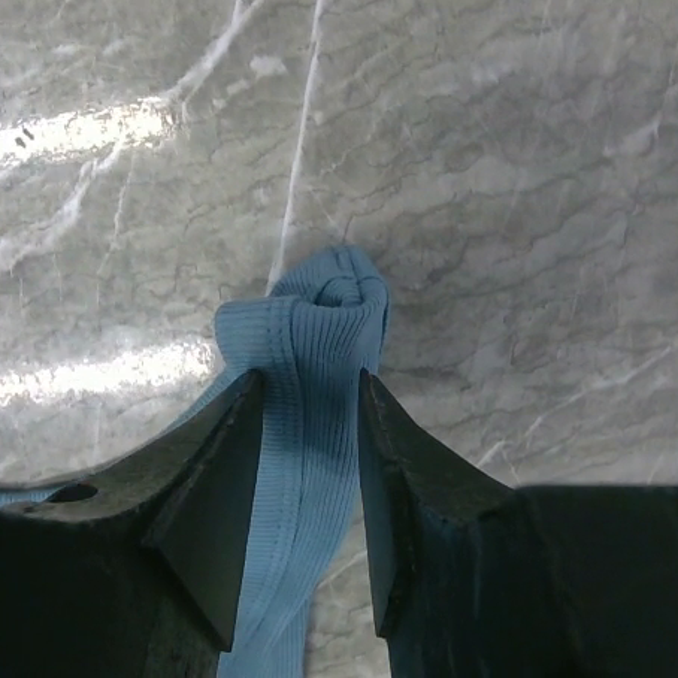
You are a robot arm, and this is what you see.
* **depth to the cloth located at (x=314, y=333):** 15.9 cm
